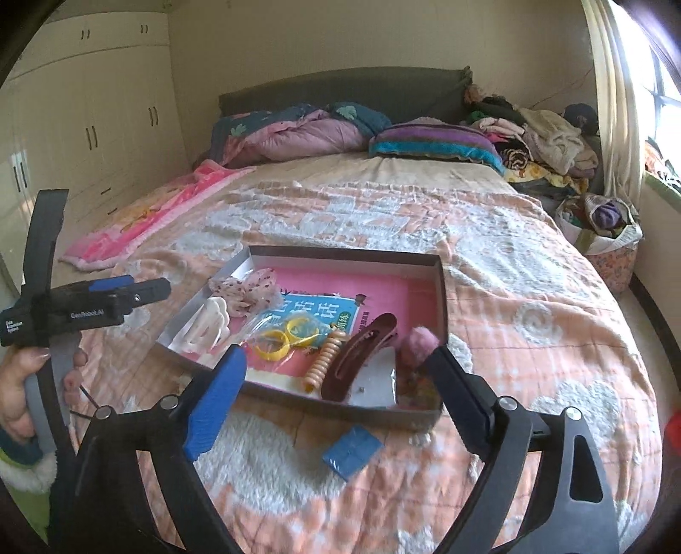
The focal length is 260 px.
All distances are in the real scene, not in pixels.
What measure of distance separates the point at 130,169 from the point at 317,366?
267.6 centimetres

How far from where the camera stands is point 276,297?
0.311 meters

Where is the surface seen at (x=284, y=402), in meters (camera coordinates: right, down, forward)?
(-0.048, 0.108, 0.209)

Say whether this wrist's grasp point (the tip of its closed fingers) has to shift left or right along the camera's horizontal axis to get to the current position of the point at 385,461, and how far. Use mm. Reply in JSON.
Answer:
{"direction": "right", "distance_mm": 37}

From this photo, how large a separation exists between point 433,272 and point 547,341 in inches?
7.11

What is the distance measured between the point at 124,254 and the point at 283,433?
2.240 feet

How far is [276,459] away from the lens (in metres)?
0.181

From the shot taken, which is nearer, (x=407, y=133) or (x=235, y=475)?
(x=235, y=475)

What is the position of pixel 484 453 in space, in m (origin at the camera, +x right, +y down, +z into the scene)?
(0.044, 0.053, 0.057)

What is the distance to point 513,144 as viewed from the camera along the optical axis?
1114 millimetres

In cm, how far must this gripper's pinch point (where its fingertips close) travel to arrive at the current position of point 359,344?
11.4

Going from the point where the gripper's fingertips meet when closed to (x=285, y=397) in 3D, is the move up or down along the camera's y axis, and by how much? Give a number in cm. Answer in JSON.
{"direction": "down", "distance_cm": 6.0}

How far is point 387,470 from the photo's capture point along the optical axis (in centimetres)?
16.7

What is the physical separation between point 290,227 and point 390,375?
0.402 m

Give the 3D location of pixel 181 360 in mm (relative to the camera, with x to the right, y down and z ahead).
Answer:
(-165, 85, 230)

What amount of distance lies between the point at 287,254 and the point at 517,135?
154.3cm

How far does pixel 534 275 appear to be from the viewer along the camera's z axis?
327 mm

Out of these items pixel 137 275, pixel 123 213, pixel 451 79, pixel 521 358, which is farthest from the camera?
pixel 451 79

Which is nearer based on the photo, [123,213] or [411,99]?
[123,213]

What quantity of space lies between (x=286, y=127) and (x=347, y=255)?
114.8 cm

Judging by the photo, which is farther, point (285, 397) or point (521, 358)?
point (521, 358)

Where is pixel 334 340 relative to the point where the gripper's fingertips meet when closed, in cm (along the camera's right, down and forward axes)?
(-0.5, 2.3, 12.4)

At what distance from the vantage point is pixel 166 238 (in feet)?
1.955

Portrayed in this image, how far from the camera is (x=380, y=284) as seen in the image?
348 millimetres

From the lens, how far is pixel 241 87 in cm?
184.0

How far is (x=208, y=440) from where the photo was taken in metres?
0.067

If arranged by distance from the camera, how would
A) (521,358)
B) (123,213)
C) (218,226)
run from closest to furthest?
(521,358), (218,226), (123,213)
